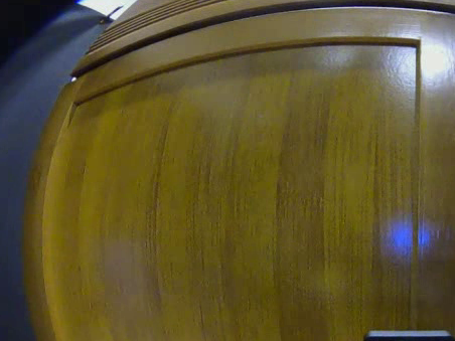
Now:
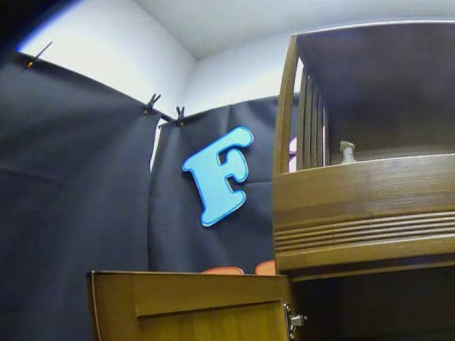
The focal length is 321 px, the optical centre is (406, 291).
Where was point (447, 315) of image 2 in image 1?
hidden
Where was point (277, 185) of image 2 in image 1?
out of view
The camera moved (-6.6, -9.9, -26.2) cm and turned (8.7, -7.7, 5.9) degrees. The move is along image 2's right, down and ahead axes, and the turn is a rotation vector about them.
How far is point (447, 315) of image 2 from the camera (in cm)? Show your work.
Same point in image 1: hidden, so can't triangulate
Estimated depth ≈ 73.4 cm
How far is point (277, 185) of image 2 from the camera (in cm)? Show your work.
Same point in image 1: out of view, so can't triangulate
Estimated depth ≈ 38.3 cm
